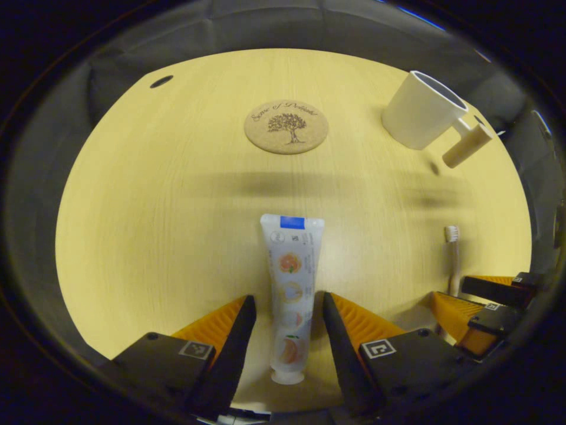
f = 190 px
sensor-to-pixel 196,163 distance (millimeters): 183
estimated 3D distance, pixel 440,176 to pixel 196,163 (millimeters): 306
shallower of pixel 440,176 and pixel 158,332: pixel 158,332
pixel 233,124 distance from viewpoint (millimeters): 201
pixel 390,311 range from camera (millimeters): 139
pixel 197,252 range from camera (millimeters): 155
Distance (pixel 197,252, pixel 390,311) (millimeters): 196
